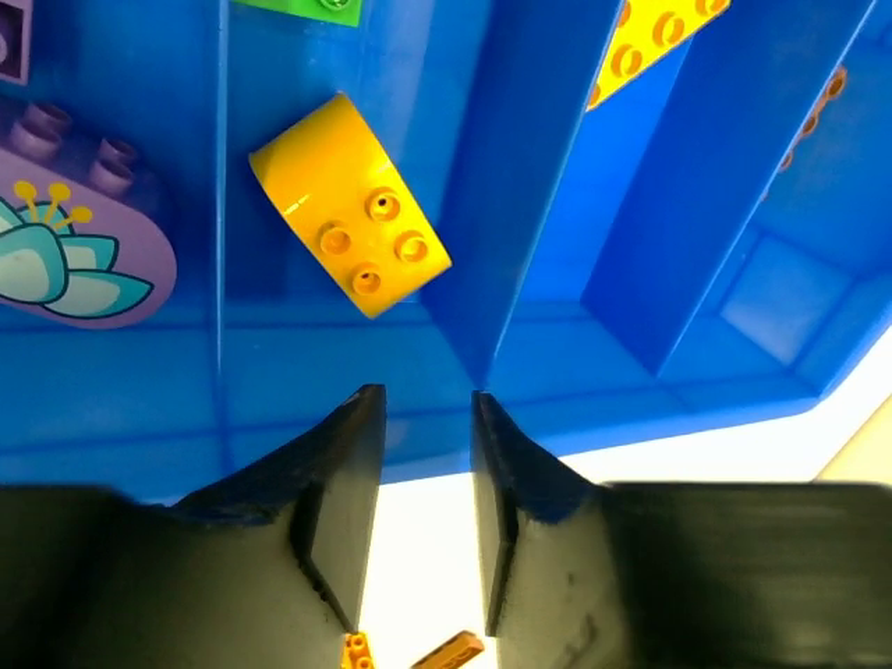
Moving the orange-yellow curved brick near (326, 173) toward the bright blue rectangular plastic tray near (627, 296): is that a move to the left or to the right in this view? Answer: Right.
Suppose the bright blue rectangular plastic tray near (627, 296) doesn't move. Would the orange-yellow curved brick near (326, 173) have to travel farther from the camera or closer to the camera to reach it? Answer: Farther.
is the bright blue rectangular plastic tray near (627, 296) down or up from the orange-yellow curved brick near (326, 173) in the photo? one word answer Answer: Down.
